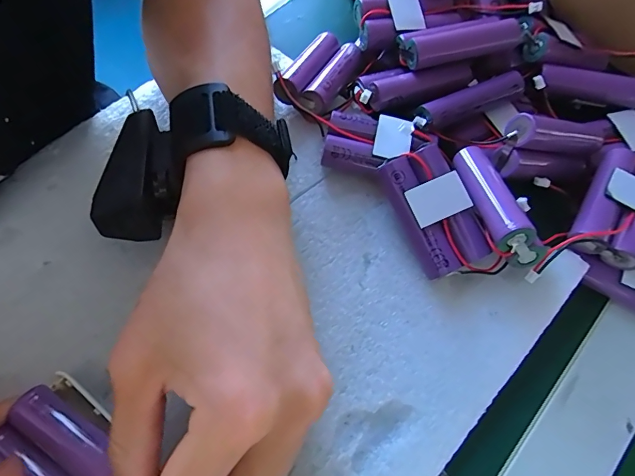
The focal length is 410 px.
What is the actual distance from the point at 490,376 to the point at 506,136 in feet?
0.425

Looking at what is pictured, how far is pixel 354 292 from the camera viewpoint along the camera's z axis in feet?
0.721

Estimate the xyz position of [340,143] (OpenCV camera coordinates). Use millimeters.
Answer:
(13, -54, 233)

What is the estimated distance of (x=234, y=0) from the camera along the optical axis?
238 millimetres

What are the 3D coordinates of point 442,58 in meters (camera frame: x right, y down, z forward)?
(0.078, -0.113, 0.257)

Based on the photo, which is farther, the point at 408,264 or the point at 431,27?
the point at 431,27

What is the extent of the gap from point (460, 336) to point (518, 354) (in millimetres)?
29

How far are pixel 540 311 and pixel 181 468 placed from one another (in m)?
0.185

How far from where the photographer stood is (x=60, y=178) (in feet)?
0.763

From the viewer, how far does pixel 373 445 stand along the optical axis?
0.193m

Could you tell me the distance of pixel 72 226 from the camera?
8.77 inches

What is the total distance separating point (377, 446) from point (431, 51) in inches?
8.96

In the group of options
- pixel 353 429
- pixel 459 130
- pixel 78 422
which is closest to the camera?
pixel 78 422

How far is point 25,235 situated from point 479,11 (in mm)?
310

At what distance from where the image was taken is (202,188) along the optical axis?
0.165 m

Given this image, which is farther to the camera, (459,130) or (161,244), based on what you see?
(459,130)

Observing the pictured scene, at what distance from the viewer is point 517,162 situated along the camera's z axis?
0.230 metres

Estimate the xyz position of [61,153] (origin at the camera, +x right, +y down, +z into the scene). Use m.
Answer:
(-0.155, -0.051, 0.241)

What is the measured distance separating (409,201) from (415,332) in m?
0.068

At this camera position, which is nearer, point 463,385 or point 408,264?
point 463,385

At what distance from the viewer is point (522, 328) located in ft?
0.703

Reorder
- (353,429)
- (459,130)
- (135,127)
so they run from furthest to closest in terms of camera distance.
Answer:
(459,130), (135,127), (353,429)

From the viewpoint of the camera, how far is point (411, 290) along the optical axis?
222mm
